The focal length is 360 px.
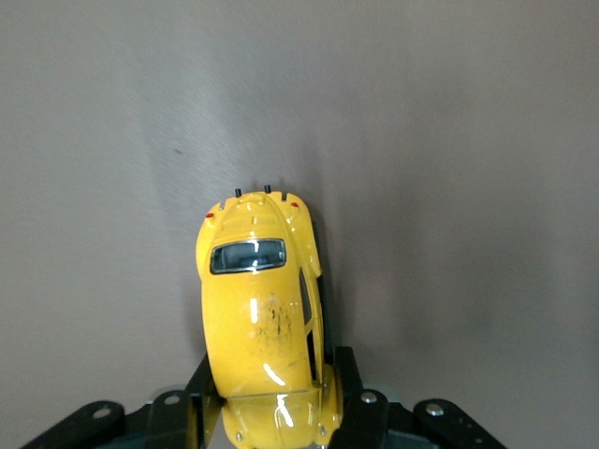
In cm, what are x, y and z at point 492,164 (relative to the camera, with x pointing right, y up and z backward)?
(7.7, 2.6, -14.6)

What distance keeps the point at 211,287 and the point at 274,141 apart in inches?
2.50

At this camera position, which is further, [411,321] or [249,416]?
[411,321]

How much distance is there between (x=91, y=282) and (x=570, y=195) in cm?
20.4

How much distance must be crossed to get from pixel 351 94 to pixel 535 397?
0.501 feet

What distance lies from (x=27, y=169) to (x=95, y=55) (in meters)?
0.055

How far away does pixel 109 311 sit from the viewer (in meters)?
0.157

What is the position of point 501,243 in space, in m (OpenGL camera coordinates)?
(0.082, -0.006, -0.149)

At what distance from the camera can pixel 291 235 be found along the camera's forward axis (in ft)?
0.412

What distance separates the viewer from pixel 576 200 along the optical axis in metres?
0.147

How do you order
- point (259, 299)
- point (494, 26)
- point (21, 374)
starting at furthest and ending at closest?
1. point (21, 374)
2. point (494, 26)
3. point (259, 299)

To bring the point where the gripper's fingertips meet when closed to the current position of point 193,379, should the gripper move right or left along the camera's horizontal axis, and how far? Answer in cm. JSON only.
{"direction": "left", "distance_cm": 2.9}

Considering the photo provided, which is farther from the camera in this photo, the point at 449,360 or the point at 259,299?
the point at 449,360

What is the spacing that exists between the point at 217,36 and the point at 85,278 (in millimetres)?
115

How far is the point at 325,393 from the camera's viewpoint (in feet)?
0.432

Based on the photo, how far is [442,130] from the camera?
14.4cm

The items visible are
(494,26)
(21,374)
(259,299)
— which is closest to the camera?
(259,299)

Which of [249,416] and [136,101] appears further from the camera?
[136,101]

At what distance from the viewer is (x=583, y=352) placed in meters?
0.155

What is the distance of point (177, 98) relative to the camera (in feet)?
0.475

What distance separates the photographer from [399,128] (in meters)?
0.145

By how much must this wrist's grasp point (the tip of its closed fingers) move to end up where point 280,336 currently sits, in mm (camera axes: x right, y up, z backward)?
(3, 27, 46)

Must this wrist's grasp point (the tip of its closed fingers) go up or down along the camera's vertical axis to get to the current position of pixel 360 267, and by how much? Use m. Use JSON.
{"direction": "up", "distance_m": 0.046}

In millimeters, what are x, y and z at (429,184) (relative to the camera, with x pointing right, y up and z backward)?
(51, 18, -147)

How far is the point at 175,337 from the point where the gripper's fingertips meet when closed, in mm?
48

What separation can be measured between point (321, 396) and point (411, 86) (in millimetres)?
122

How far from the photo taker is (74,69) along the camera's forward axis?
0.473 ft
